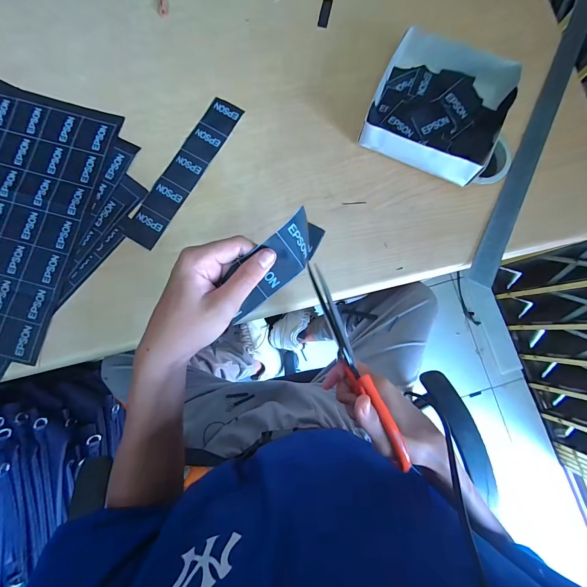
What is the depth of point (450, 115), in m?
0.308
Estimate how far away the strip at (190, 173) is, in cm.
34.0
